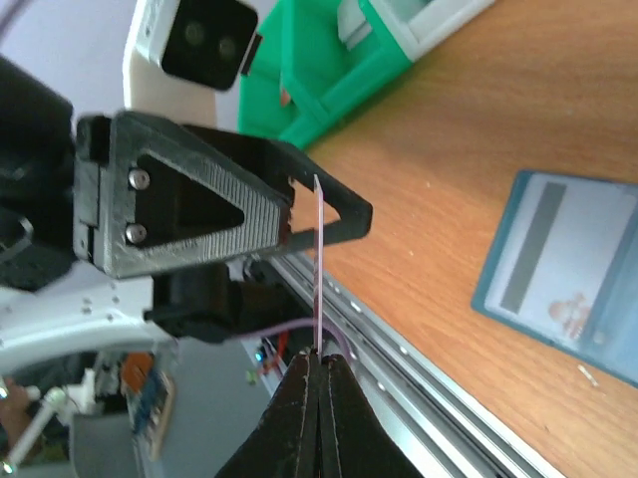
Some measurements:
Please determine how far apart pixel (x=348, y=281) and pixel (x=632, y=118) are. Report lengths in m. 0.257
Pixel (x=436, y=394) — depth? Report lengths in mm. 297
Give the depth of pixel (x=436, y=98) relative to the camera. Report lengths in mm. 348
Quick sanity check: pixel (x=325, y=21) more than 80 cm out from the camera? no
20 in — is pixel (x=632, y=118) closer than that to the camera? yes
